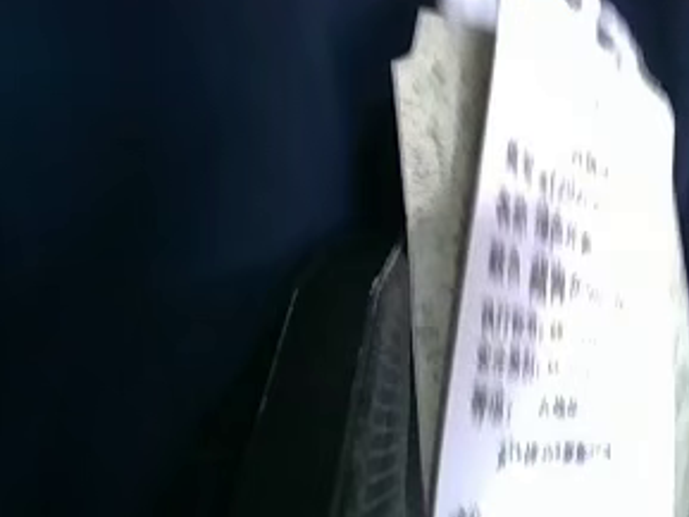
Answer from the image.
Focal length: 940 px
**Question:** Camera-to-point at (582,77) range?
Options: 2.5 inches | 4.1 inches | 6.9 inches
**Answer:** 4.1 inches

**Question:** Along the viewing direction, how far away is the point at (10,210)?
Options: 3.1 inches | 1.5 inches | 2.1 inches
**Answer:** 3.1 inches

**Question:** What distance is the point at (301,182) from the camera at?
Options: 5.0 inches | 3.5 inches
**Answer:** 3.5 inches

